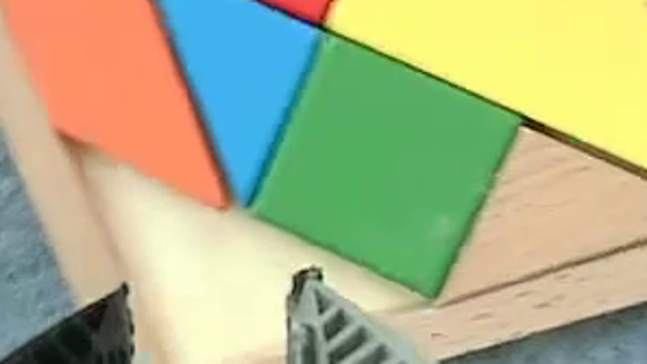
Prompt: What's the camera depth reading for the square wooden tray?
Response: Depth: 17.8 centimeters.

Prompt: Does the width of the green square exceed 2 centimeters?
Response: Yep.

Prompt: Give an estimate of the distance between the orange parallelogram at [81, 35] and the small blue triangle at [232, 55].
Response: About 2.7 centimeters.

